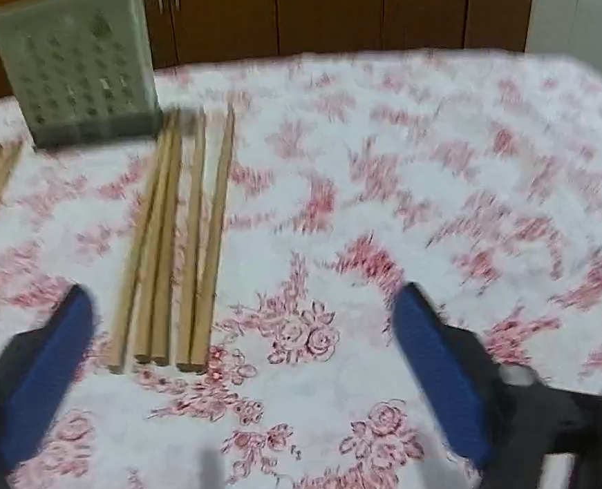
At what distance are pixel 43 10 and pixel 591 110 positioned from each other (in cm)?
60.5

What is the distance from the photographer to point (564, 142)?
0.363 m

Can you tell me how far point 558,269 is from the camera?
247 mm

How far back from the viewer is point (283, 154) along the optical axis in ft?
1.116

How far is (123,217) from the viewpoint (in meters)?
0.279

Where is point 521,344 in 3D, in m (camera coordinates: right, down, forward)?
(0.125, 0.060, 0.212)

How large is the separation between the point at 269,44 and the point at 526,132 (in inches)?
50.48

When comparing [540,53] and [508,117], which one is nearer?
[508,117]

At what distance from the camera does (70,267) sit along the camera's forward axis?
243 millimetres

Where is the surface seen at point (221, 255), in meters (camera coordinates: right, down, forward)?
(-0.048, 0.007, 0.257)

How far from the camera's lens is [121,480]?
0.157 meters

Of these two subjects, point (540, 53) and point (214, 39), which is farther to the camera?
point (540, 53)

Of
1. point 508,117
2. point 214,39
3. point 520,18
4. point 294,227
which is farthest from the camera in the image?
point 520,18

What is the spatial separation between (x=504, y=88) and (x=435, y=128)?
168 mm

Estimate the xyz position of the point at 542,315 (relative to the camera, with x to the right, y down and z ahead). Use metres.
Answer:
(0.146, 0.047, 0.224)

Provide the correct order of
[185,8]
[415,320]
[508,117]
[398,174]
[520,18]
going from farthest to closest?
[520,18]
[185,8]
[508,117]
[398,174]
[415,320]

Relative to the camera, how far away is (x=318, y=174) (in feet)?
1.050

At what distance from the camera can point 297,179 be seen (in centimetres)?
31.3

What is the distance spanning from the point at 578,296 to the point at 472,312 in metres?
0.082

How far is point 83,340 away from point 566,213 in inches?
12.75

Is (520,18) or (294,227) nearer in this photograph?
(294,227)

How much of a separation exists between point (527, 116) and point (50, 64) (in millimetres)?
474

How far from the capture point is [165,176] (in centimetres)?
30.6
